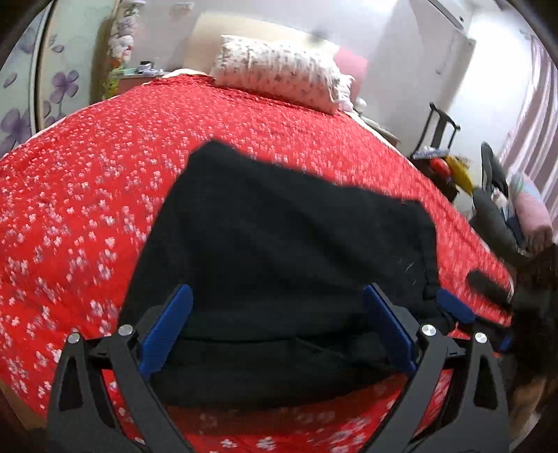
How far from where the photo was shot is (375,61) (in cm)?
139.5

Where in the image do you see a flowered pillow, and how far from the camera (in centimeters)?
[279, 75], 89.7 centimeters

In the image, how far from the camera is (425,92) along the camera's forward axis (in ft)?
5.07

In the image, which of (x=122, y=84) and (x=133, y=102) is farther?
(x=122, y=84)

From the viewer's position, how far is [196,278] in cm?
14.0

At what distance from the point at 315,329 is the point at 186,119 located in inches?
21.02

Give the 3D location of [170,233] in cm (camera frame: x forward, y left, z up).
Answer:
(15.7, 8.7, -0.6)

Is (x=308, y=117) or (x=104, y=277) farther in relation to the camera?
(x=308, y=117)

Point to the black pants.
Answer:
[289, 251]

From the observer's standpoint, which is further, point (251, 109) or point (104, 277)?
point (251, 109)

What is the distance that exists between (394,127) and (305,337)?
234.0 cm

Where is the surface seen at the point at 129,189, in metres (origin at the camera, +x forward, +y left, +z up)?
(0.217, 0.186, 0.047)

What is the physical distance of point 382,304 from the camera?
0.299ft

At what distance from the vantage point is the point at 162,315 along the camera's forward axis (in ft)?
0.27

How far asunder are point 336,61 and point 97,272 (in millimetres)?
1989

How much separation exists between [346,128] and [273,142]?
0.65 meters

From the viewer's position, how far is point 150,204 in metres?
0.21

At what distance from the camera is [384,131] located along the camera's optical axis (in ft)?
5.34

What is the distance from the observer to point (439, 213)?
1.648 feet

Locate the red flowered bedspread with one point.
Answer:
(87, 195)
